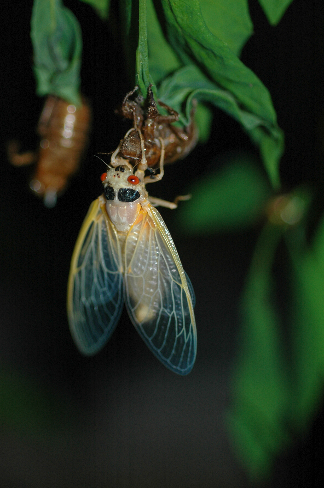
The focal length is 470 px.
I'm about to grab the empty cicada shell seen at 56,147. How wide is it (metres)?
0.011
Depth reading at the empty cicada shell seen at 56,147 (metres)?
0.076
